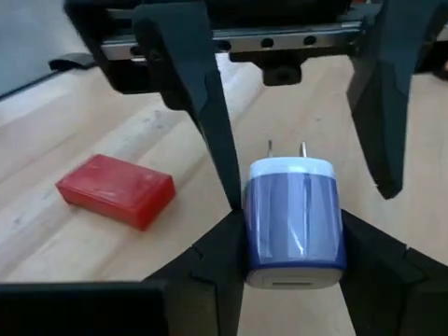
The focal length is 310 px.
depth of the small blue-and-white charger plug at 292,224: 8.4 cm
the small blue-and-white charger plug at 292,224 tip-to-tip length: 4.1 cm
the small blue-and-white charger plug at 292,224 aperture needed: 2.9 cm
